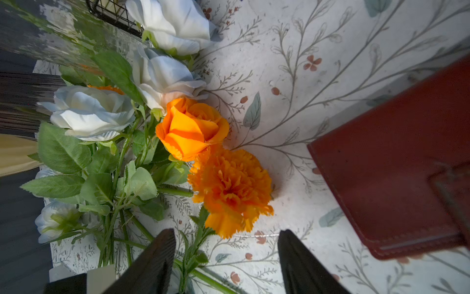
How far forward until the jaws are level with the orange marigold at column 229, row 178? A rough figure will do.
=> About 4 centimetres.
Compute the displacement from the fingertips to the orange rose at column 193, row 128 in the end-effector frame. A rough figure will do.
=> That's 3 centimetres to the left, 4 centimetres up and 6 centimetres forward.
distance left right from fingers to the dark red wallet at column 392, row 161? A rough figure will do.
=> 9 centimetres to the right to line up with the dark red wallet at column 392, row 161.
